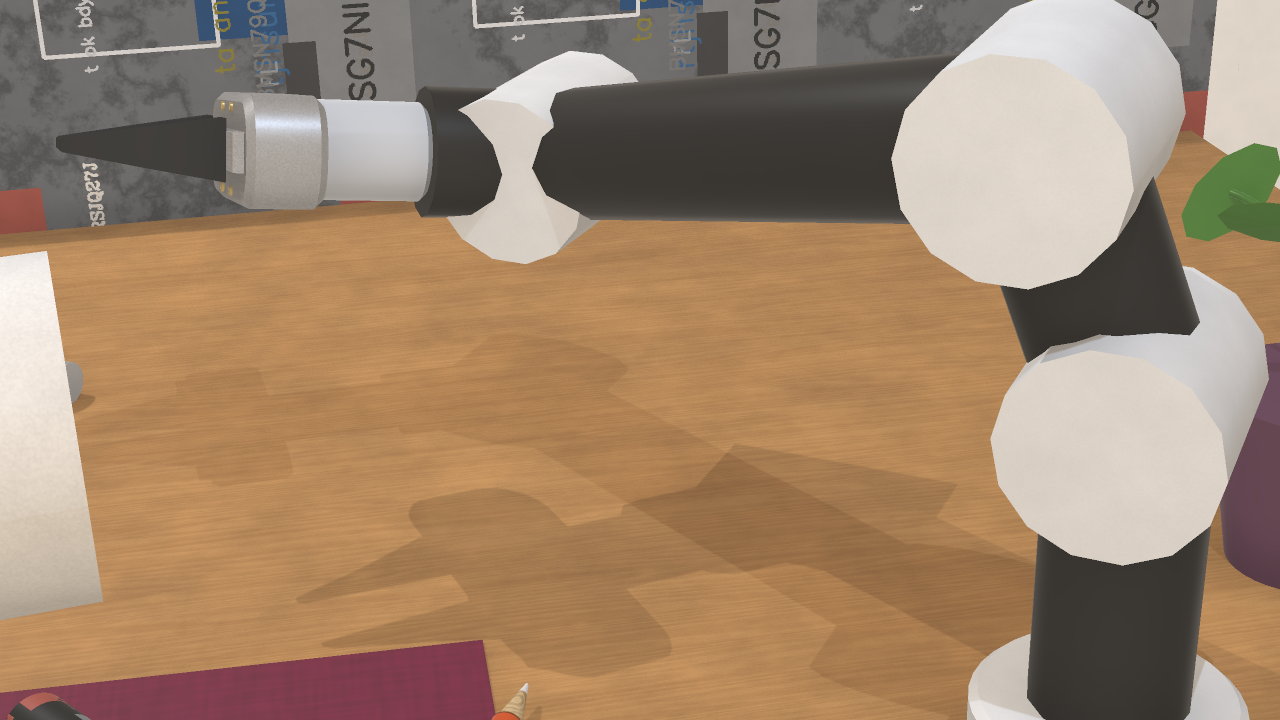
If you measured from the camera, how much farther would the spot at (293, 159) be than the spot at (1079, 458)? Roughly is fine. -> In this image, the spot at (293, 159) is behind the spot at (1079, 458) by roughly 0.19m.
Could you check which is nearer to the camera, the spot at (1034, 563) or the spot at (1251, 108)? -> Comparing the spot at (1034, 563) with the spot at (1251, 108), the nearer to the camera is the spot at (1034, 563).
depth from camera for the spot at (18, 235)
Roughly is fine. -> Seen from the camera, the spot at (18, 235) lies at a depth of 1.50m.
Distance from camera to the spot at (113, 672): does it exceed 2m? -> No
